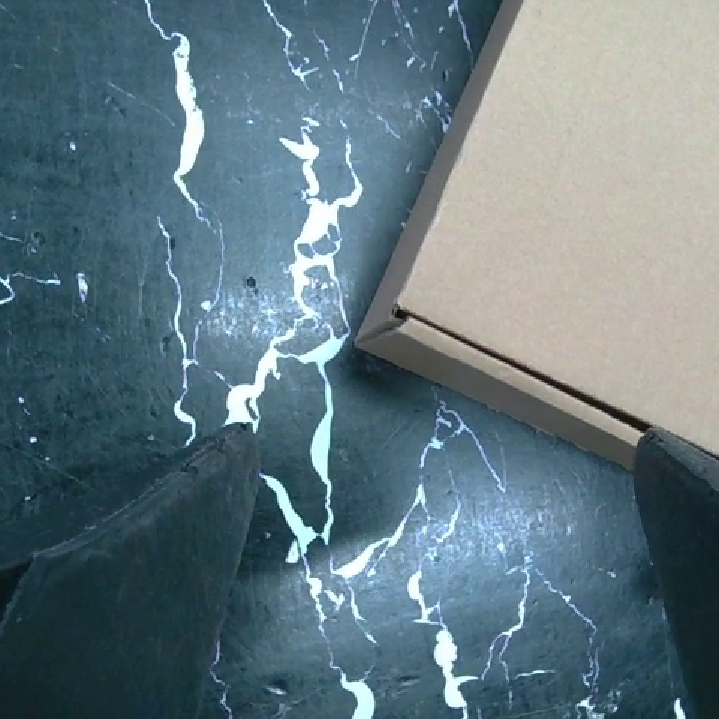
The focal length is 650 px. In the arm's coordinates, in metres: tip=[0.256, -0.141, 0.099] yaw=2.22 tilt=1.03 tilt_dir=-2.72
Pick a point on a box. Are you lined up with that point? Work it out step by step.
Box: at (662, 270)
Spot straight below the gripper: (365, 440)
Gap right in the image: about 0.078 m
Gap up in the image: about 0.052 m
Image right, in the arm's axes = (cos(yaw), sin(yaw)) = (cos(2.22), sin(2.22)) = (-0.605, 0.797)
Image up, in the arm's axes = (-sin(yaw), cos(yaw)) = (-0.797, -0.605)
Move = gap right * image right + gap up * image up = 0.078 * (-0.605, 0.797) + 0.052 * (-0.797, -0.605) = (-0.089, 0.031) m
Goal = tip + move = (0.256, -0.141) + (-0.089, 0.031) = (0.167, -0.110) m
Length of the move = sqrt((-0.089)^2 + 0.031^2) = 0.094 m
Lined up (within 0.02 m)? 0.094 >= 0.02, so no
